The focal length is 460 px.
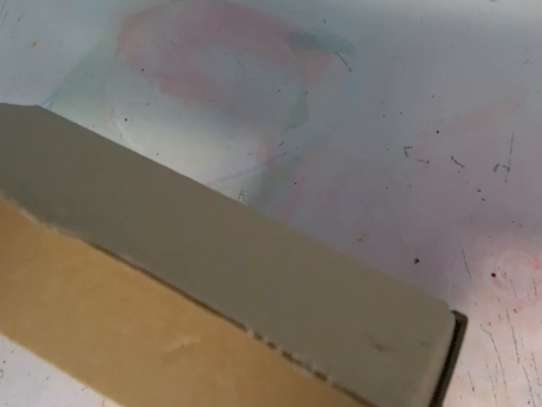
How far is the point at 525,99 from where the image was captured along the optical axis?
0.25 metres

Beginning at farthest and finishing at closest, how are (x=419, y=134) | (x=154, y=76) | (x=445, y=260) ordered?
(x=154, y=76), (x=419, y=134), (x=445, y=260)

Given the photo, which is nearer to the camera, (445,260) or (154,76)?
(445,260)

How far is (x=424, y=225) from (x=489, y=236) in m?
0.04

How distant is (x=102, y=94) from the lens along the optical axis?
1.213 ft

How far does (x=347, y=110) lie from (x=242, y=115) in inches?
2.83

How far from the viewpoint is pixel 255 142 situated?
31.2 cm

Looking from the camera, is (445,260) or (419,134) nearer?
(445,260)

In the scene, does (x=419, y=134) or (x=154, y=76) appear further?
(x=154, y=76)

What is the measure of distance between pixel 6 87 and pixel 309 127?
0.805 feet

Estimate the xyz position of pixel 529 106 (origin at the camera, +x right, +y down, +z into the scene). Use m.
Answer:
(0.152, -0.054, 0.250)

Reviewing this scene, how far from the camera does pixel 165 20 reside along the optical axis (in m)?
0.37

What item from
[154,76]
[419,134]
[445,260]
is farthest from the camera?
[154,76]

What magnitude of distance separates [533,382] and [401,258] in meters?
0.09

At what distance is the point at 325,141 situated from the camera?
0.29 m

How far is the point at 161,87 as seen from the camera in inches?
13.84

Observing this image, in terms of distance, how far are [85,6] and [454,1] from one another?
278 millimetres

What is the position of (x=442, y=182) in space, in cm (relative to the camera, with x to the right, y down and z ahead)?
(10.1, -1.1, 25.9)

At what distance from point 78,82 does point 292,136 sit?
0.573 ft

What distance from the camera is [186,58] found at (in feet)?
1.15

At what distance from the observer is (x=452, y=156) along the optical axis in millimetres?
260

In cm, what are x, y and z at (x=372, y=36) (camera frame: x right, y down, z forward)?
(6.8, -10.1, 30.0)

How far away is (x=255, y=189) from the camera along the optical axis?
30.3cm
